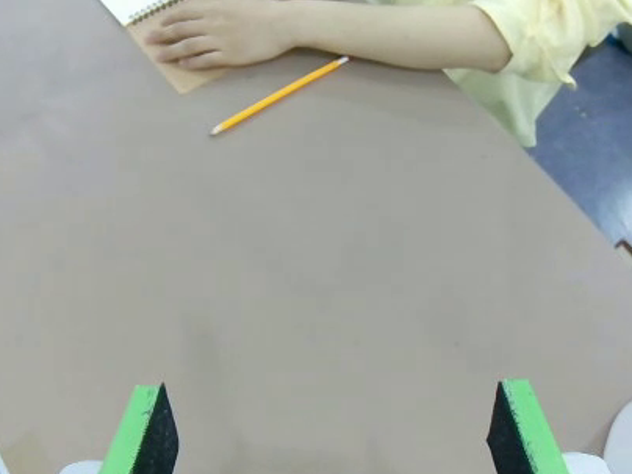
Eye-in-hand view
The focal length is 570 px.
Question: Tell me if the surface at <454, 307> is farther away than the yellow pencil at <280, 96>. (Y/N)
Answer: N

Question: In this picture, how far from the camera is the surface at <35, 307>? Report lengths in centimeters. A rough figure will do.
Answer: 47 cm

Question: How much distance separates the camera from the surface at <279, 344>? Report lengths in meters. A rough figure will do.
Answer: 0.48 m

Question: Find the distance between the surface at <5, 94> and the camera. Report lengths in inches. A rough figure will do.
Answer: 23 in

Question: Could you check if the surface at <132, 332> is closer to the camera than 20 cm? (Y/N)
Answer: N

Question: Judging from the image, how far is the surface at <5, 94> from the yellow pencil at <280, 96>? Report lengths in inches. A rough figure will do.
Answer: 13 in

